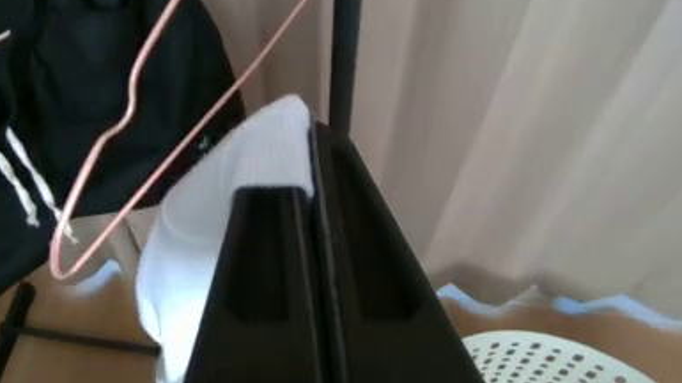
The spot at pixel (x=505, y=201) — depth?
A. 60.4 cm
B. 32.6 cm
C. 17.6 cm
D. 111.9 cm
D
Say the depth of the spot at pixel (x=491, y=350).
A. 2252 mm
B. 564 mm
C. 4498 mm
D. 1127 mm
D
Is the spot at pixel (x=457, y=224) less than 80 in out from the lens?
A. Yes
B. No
A
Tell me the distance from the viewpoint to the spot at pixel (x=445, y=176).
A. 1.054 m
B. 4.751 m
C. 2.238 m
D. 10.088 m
A
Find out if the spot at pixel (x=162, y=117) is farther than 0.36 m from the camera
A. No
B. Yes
B
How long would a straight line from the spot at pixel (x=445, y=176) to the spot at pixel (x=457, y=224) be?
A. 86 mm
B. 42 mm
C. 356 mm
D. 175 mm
D
